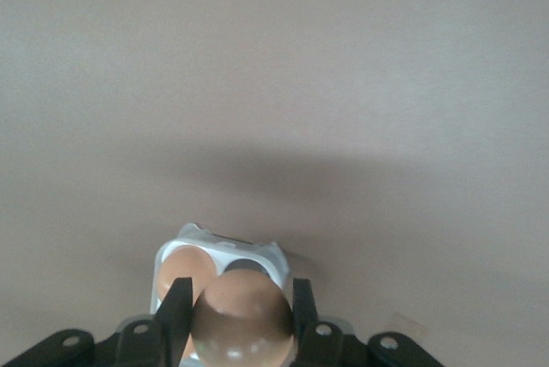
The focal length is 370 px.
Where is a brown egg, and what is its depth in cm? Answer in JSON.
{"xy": [242, 314], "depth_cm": 14.0}
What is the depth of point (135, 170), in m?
0.322
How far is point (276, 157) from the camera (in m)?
0.292
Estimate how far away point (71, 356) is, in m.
0.103
